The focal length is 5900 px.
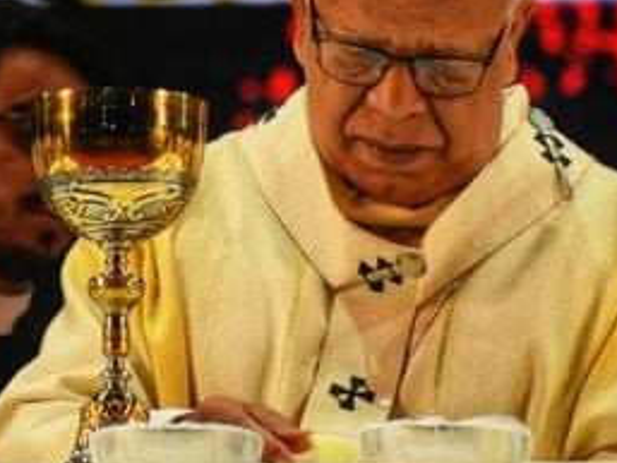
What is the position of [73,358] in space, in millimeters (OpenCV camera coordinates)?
(-274, 148, 6880)

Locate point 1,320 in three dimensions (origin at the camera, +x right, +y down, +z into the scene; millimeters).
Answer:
(-581, 168, 11164)

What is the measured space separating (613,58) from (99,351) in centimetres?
472

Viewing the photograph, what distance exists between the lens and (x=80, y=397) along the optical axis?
6.81 m

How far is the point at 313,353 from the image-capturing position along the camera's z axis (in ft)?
23.6

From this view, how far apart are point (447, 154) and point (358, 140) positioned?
4.4 inches

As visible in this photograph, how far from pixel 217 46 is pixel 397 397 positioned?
460 cm

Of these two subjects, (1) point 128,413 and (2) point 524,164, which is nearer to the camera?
(1) point 128,413

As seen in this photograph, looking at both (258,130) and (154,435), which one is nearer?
(154,435)

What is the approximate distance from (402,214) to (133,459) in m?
1.85

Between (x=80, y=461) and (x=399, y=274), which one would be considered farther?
(x=399, y=274)

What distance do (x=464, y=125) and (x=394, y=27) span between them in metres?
0.22

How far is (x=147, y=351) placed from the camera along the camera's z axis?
711 cm

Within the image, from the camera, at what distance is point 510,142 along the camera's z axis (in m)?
7.40

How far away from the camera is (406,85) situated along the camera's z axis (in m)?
7.00

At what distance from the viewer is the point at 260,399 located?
282 inches

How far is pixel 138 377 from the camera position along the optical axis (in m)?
6.99

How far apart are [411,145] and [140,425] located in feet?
5.24

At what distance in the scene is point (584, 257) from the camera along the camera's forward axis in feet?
23.6

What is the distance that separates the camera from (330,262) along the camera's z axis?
7283 millimetres

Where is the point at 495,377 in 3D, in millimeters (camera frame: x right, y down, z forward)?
(225, 176, 7095)
